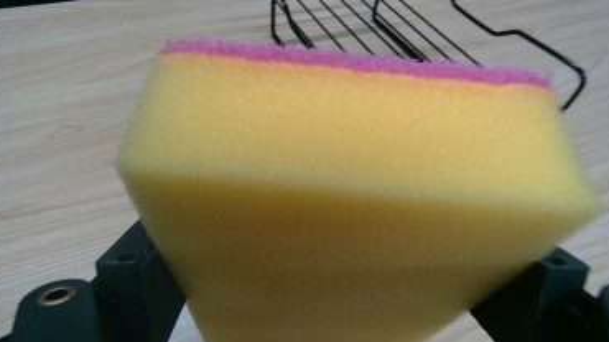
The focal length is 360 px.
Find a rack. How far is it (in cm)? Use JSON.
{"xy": [381, 27], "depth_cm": 34.0}
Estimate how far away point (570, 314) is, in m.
0.06
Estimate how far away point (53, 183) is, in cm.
20.7
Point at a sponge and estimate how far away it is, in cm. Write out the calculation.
Location: (353, 184)
Endpoints: (127, 188), (570, 231)
Span in pixels = sqrt((570 - 127)^2 + (231 - 188)^2) = 445 px
Actual span: about 5.8 cm
Distance from the camera = focal length * actual span / span in pixels = 360 * 5.8 / 445 = 4.7 cm
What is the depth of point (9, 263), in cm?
17.7
